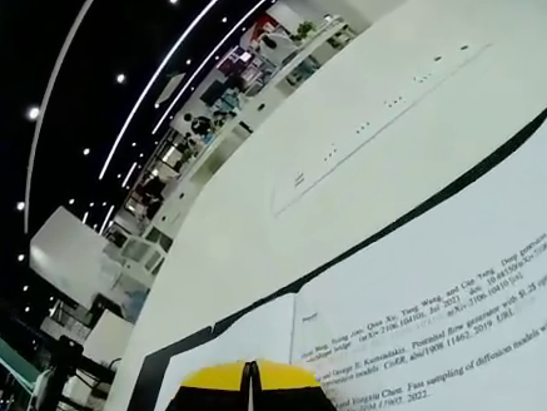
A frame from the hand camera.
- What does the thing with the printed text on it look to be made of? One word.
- Paper
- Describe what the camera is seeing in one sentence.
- A tilted view of a pale tabletop with printed text pages on a dark-edged surface, yellow and black gripper tips at the bottom, and an office with strip lights behind.
- does the camera sit more than 50 centimetres from the spot at pixel (293, 173)
Answer yes or no.
- No
- Give me the depth of the spot at pixel (461, 318). A rough figure will do.
- About 7 centimetres.
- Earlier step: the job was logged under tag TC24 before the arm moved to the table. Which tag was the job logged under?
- The job was logged under tag TC24.
